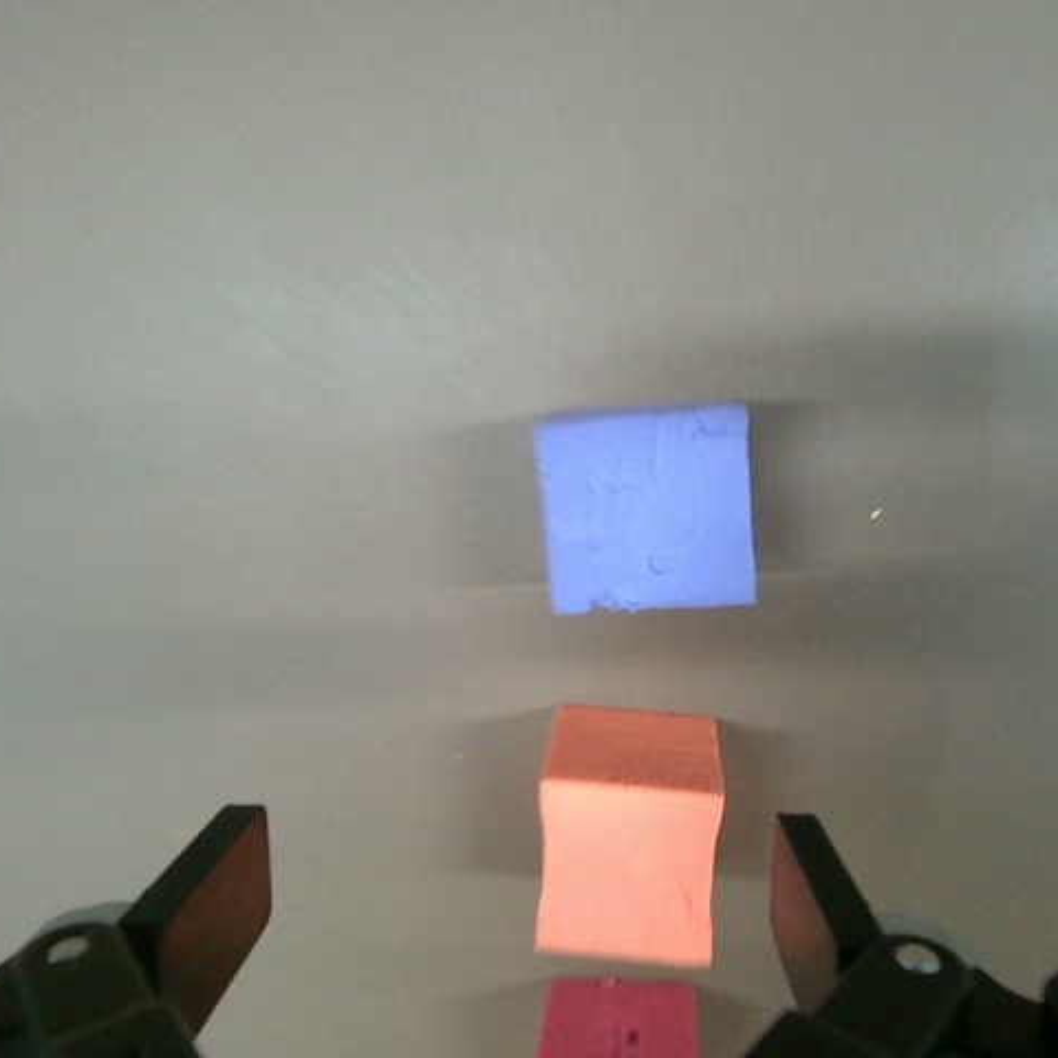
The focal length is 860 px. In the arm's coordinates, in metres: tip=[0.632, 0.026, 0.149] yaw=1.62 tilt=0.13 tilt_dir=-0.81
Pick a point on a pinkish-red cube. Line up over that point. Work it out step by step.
Pinkish-red cube: pixel (620, 1021)
Spot straight below the gripper: (588, 633)
Offset right in the image ≈ 0.012 m
Offset up in the image ≈ -0.153 m
Image right, in the arm's axes = (cos(yaw), sin(yaw)) = (cos(1.62), sin(1.62)) = (-0.049, 0.999)
Image up, in the arm's axes = (-sin(yaw), cos(yaw)) = (-0.999, -0.049)
Move = offset right × image right + offset up × image up = 0.012 × (-0.049, 0.999) + (-0.153) × (-0.999, -0.049) = (0.152, 0.019) m
Target = tip + move = (0.632, 0.026) + (0.152, 0.019) = (0.784, 0.045) m
Length of the move = √(0.152² + 0.019²) = 0.153 m
Lined up before the move (within 0.02 m)? 0.153 ≥ 0.02, so no
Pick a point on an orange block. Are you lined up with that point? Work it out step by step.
Orange block: pixel (629, 862)
Spot straight below the gripper: (588, 633)
Offset right in the image ≈ 0.017 m
Offset up in the image ≈ -0.060 m
Image right, in the arm's axes = (cos(yaw), sin(yaw)) = (cos(1.62), sin(1.62)) = (-0.049, 0.999)
Image up, in the arm's axes = (-sin(yaw), cos(yaw)) = (-0.999, -0.049)
Move = offset right × image right + offset up × image up = 0.017 × (-0.049, 0.999) + (-0.060) × (-0.999, -0.049) = (0.059, 0.020) m
Target = tip + move = (0.632, 0.026) + (0.059, 0.020) = (0.691, 0.046) m
Length of the move = √(0.059² + 0.020²) = 0.062 m
Lined up (within 0.02 m)? 0.062 ≥ 0.02, so no
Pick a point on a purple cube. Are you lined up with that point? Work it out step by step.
Purple cube: pixel (646, 510)
Spot straight below the gripper: (588, 633)
Offset right in the image ≈ 0.023 m
Offset up in the image ≈ 0.055 m
Image right, in the arm's axes = (cos(yaw), sin(yaw)) = (cos(1.62), sin(1.62)) = (-0.049, 0.999)
Image up, in the arm's axes = (-sin(yaw), cos(yaw)) = (-0.999, -0.049)
Move = offset right × image right + offset up × image up = 0.023 × (-0.049, 0.999) + 0.055 × (-0.999, -0.049) = (-0.056, 0.020) m
Target = tip + move = (0.632, 0.026) + (-0.056, 0.020) = (0.576, 0.046) m
Length of the move = √((-0.056)² + 0.020²) = 0.059 m
Lined up (within 0.02 m)? 0.059 ≥ 0.02, so no
